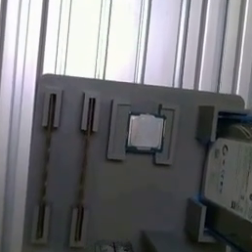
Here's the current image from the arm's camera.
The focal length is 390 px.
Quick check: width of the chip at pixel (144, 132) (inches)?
approx. 1.3 inches
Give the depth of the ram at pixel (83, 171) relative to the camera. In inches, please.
approx. 14.7 inches
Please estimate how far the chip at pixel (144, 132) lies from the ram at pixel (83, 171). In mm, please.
approx. 69 millimetres
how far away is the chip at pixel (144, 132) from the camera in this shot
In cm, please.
approx. 36.7 centimetres
